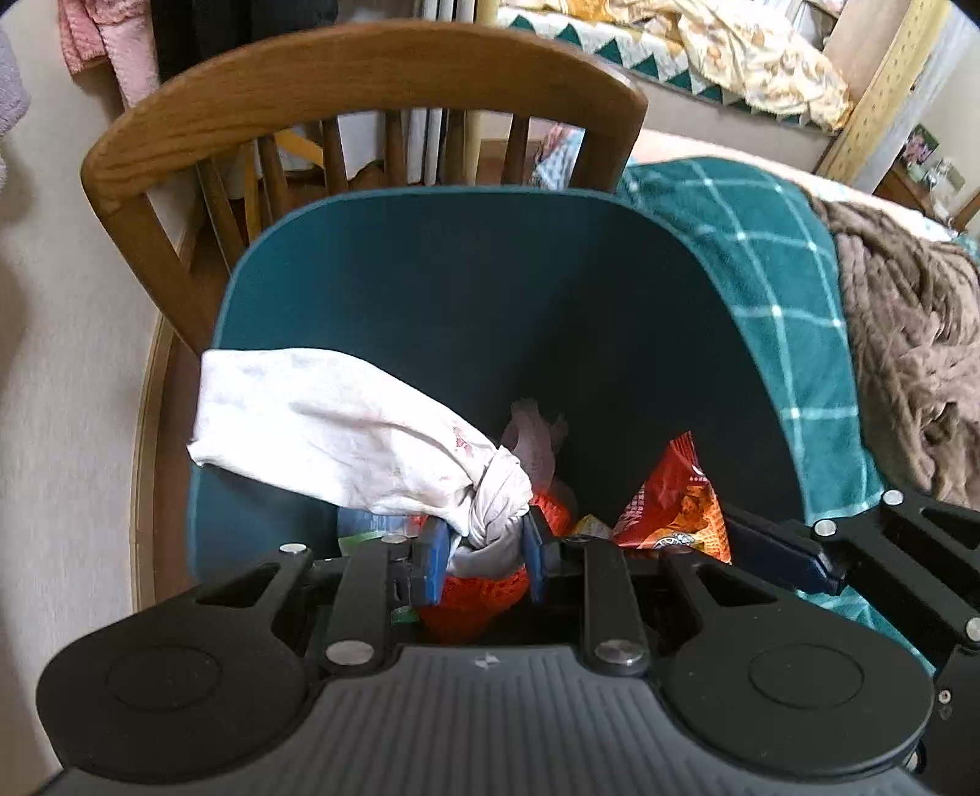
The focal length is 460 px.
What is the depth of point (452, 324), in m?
0.302
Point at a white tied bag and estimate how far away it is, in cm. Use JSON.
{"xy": [342, 441], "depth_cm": 13.5}
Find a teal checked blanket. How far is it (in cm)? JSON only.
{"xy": [764, 258], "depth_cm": 41.3}
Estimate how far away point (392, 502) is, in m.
0.131
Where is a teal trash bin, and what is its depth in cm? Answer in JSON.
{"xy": [429, 258], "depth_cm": 25.0}
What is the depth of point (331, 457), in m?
0.135
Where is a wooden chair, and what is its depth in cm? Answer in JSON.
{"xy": [342, 80], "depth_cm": 27.1}
